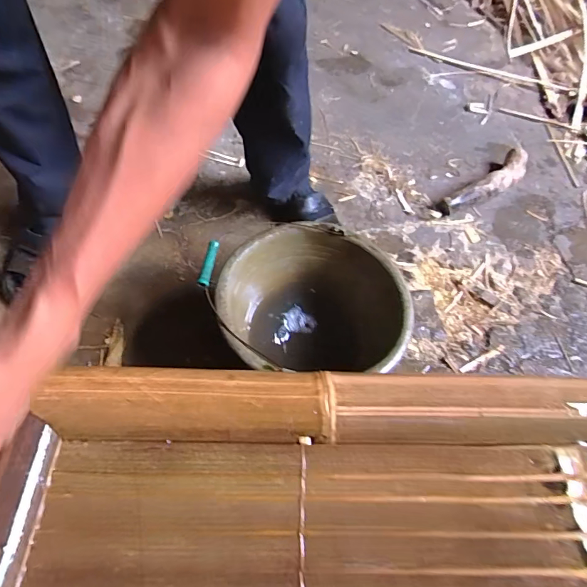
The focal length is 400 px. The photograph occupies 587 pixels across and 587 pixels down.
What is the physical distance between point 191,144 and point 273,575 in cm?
30.9

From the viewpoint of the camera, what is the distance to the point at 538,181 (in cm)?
111.4

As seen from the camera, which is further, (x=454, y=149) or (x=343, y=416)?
(x=454, y=149)

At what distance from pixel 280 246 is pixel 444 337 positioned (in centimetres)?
39.3

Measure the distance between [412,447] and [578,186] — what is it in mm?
1172

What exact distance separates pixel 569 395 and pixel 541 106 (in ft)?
4.208

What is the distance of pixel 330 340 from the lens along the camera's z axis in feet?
2.429

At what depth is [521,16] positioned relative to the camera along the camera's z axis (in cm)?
145.9

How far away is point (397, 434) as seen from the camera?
0.342m

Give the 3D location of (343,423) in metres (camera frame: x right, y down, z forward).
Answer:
(0.043, 0.110, 0.342)

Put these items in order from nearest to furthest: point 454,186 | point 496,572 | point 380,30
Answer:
point 496,572 → point 454,186 → point 380,30

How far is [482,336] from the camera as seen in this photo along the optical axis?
818 millimetres

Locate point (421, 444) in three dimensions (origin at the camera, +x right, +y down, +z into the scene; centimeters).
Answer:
(10.8, 12.8, 33.9)

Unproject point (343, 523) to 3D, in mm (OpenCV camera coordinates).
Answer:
(38, 177, 309)

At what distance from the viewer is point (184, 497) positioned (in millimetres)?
317

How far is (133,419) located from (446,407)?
265 millimetres

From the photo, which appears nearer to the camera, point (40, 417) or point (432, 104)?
point (40, 417)

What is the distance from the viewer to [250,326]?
0.709 m

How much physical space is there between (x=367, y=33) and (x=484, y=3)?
0.532m

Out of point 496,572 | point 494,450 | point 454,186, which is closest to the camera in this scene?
point 496,572

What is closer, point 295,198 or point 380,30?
point 295,198

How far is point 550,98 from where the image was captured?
1.304m

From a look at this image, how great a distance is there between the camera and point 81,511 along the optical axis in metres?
0.310
